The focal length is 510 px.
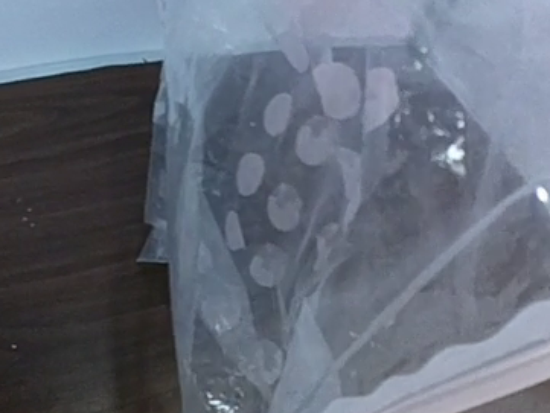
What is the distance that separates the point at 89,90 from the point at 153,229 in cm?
15.1

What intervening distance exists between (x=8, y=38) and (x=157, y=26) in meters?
0.142

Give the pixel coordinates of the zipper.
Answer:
[514, 361]

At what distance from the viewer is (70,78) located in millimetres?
412

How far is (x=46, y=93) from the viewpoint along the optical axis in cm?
39.4

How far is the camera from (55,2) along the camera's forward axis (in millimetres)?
387

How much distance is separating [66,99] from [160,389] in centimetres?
25.1

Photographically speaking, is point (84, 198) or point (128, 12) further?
point (128, 12)

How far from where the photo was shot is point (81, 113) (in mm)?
390

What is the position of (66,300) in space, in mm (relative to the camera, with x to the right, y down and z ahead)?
(-128, 58, 294)

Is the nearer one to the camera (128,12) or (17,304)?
(17,304)

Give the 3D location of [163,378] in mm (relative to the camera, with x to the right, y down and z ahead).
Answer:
(-64, 101, 283)

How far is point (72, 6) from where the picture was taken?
1.312ft

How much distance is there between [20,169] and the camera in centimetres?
34.2

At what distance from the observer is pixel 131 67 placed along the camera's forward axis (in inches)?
17.34

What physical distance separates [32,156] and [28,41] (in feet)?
0.416

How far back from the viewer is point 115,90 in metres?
0.417
